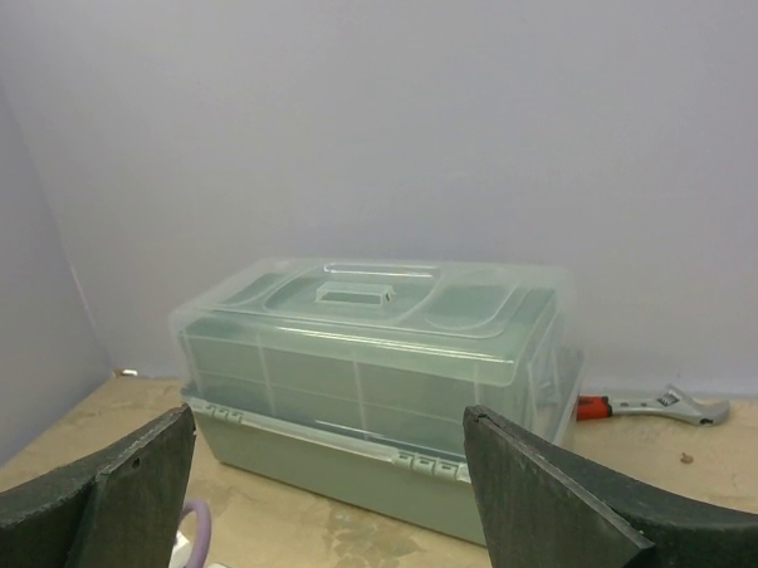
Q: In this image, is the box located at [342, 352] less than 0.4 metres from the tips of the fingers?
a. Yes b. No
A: a
